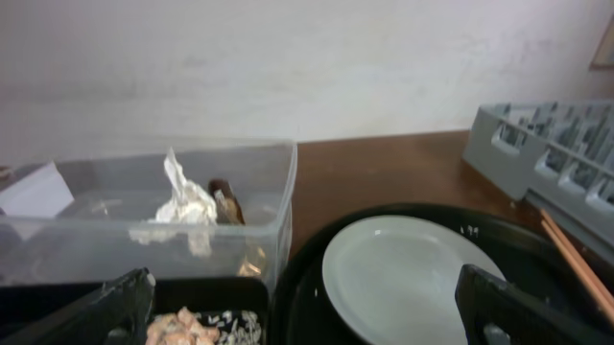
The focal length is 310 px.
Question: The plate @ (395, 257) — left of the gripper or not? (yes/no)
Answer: No

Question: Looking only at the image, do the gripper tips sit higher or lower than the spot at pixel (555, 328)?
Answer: In the image, the gripper tips appear higher than the spot at pixel (555, 328).

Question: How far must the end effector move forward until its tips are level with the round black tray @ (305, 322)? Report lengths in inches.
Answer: Looks like 5.2 in.

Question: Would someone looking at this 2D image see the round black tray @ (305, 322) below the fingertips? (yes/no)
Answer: Yes.

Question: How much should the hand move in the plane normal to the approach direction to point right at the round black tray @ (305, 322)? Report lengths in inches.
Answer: It's 0.1 in to the left and 7.4 in down.

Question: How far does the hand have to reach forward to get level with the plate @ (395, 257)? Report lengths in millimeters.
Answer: That'd be 215 mm.

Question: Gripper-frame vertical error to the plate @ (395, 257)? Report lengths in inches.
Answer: The up/down move of the end effector in its own frame that lines it up with the plate @ (395, 257) is 7.0 in down.

